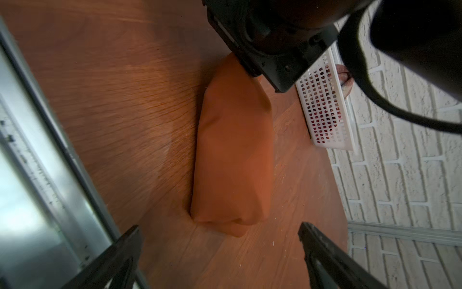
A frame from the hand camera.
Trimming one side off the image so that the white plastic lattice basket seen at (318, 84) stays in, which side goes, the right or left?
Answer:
left
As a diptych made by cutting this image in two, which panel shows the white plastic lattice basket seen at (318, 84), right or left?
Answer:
right
